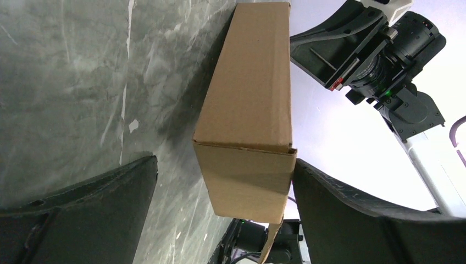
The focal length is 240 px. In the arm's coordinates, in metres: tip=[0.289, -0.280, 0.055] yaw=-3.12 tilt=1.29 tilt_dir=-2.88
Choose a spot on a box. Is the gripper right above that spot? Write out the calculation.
Box: pixel (242, 138)
Going straight down, the gripper lands at: (161, 147)
Error right in the image ≈ -0.013 m (measured parallel to the ground, though from here the point appears right of the landing spot)
Error up in the image ≈ 0.031 m
Image right, in the arm's axes = (cos(yaw), sin(yaw)) = (cos(-3.12), sin(-3.12)) = (-1.000, -0.022)
Image up, in the arm's axes = (-sin(yaw), cos(yaw)) = (0.022, -1.000)
Move = error right × image right + error up × image up = -0.013 × (-1.000, -0.022) + 0.031 × (0.022, -1.000) = (0.014, -0.031) m
Target = tip + move = (0.289, -0.280) + (0.014, -0.031) = (0.303, -0.311) m
Length of the move = √(0.014² + (-0.031)²) = 0.034 m
Lined up (within 0.02 m)? 0.034 ≥ 0.02, so no
